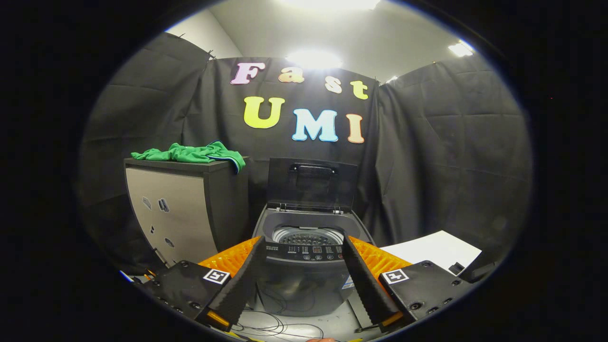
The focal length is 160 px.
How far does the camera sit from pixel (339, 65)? 119.3 centimeters
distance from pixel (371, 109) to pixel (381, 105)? 12.9 centimeters
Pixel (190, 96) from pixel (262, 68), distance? 69.3 centimeters
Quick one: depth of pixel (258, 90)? 106.0 centimeters
